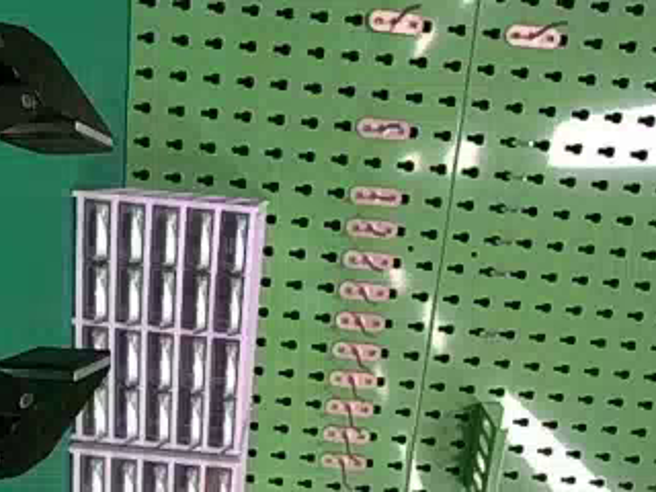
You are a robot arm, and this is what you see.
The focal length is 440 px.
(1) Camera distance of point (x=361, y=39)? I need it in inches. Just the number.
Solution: 25.4
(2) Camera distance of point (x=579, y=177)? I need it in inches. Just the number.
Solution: 27.4
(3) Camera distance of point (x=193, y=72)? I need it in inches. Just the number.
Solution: 25.1
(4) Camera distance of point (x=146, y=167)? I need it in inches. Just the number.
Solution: 25.8
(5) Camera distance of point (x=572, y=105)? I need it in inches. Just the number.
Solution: 26.7
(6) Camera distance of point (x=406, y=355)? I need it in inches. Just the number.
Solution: 29.4
